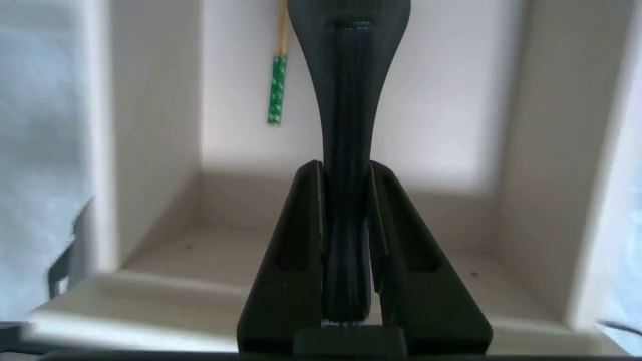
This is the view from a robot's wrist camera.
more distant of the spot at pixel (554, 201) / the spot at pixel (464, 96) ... The spot at pixel (464, 96).
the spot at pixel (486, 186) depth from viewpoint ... 35.5cm.
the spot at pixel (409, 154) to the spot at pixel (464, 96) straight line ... 8.3cm.
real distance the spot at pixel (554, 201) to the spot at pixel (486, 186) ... 9.6cm.
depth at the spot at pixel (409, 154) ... 35.8cm.
